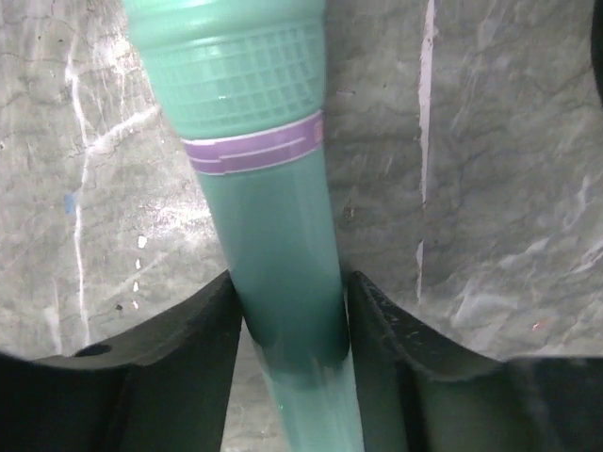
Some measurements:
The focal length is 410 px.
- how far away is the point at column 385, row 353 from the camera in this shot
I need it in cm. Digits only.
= 7.7
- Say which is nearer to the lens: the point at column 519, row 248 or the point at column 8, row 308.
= point at column 519, row 248
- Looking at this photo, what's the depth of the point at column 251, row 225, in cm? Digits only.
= 10.5
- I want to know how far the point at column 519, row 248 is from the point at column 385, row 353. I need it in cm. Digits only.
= 9.2
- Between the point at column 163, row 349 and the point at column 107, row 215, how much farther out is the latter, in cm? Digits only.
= 7.0
